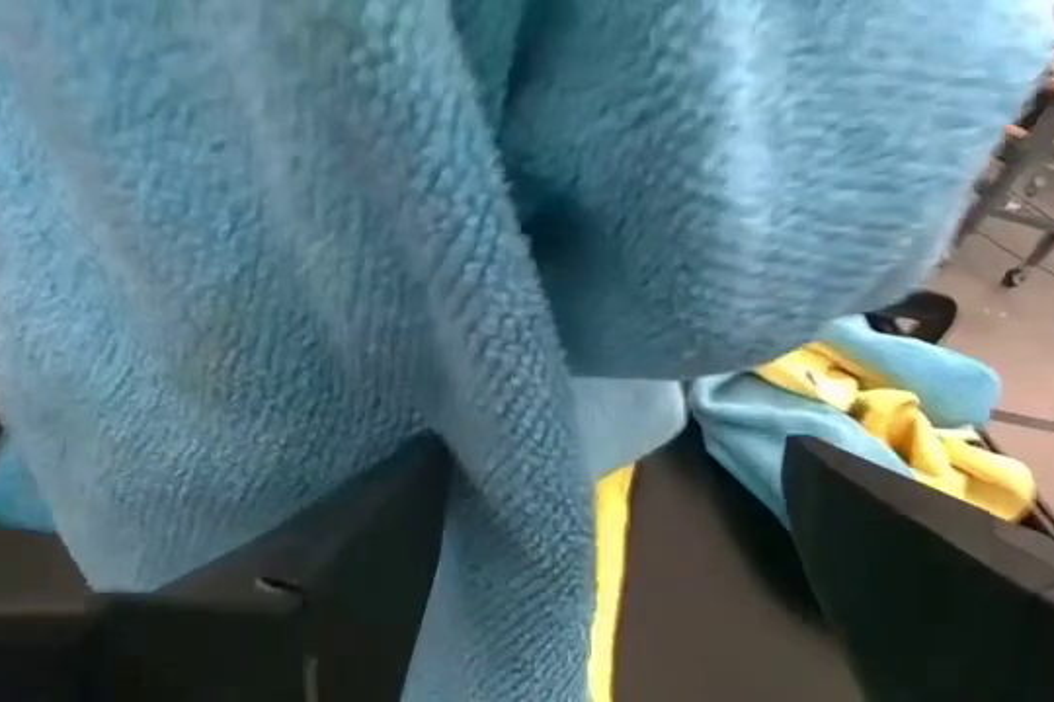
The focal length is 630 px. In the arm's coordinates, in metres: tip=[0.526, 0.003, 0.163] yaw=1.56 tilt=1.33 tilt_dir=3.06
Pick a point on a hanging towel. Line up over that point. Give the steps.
Hanging towel: at (514, 254)
Spot straight below the gripper: (618, 462)
Offset right in the image ≈ -0.026 m
Offset up in the image ≈ -0.003 m
Image right, in the arm's axes = (cos(yaw), sin(yaw)) = (cos(1.56), sin(1.56)) = (0.011, 1.000)
Image up, in the arm's axes = (-sin(yaw), cos(yaw)) = (-1.000, 0.011)
Move = offset right · image right + offset up · image up = -0.026 · (0.011, 1.000) + (-0.003) · (-1.000, 0.011) = (0.003, -0.026) m
Goal = tip + move = (0.526, 0.003) + (0.003, -0.026) = (0.529, -0.023) m
Distance to move = √(0.003² + (-0.026)²) = 0.026 m
Already lined up (within 0.02 m)? 0.026 ≥ 0.02, so no
